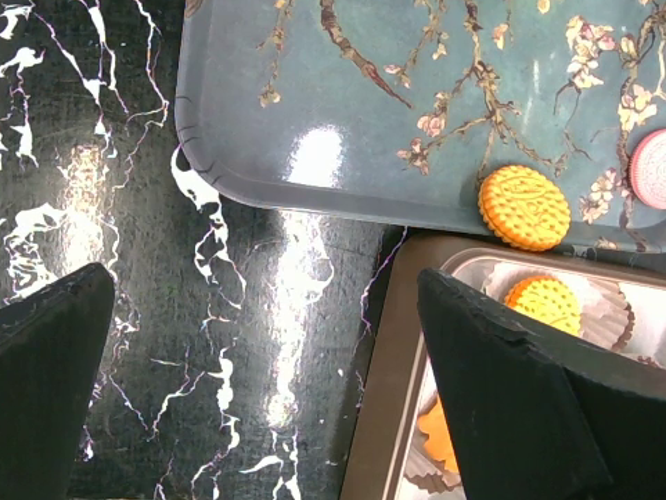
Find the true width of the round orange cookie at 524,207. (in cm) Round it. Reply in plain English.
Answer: To fit around the round orange cookie at 524,207, the fingers should spread 5 cm.
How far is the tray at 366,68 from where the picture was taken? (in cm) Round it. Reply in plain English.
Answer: The tray at 366,68 lies at roughly 27 cm from the camera.
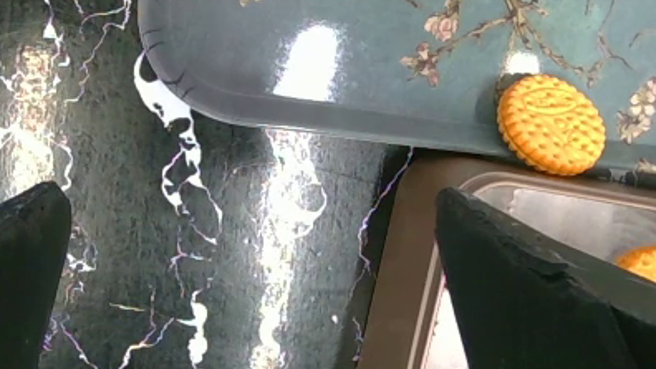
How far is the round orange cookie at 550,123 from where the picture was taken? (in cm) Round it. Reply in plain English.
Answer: The round orange cookie at 550,123 lies at roughly 27 cm from the camera.
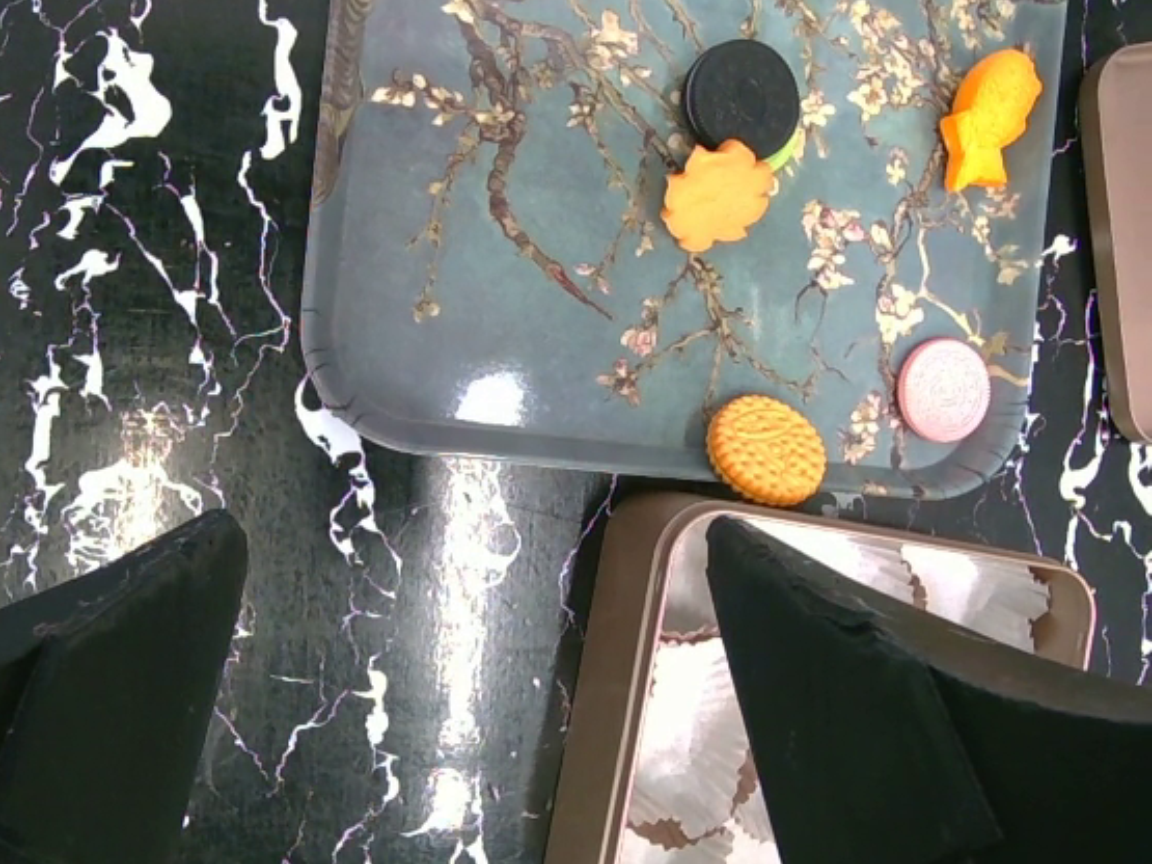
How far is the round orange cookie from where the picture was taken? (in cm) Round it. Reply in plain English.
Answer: The round orange cookie lies at roughly 31 cm from the camera.
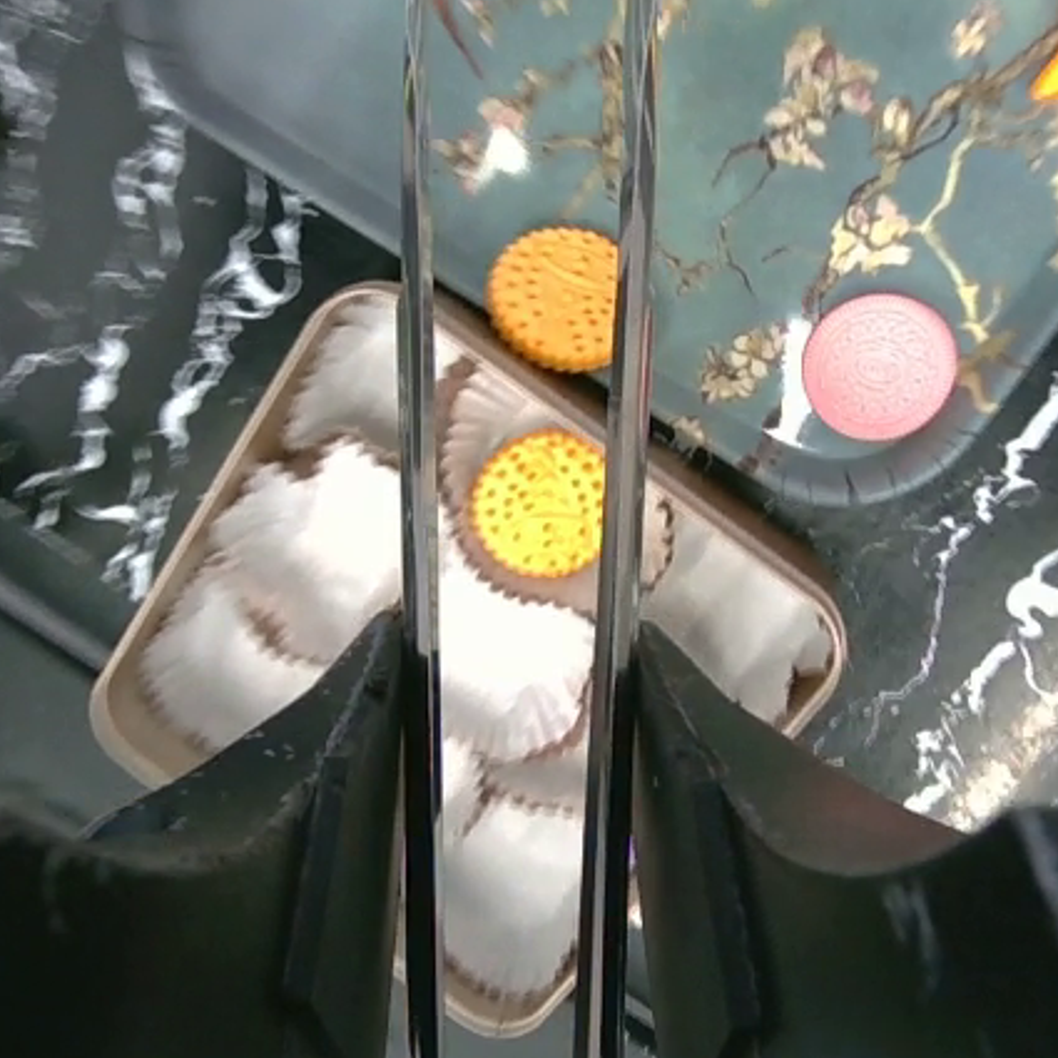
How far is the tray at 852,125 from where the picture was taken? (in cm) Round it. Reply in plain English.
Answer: The tray at 852,125 lies at roughly 29 cm from the camera.
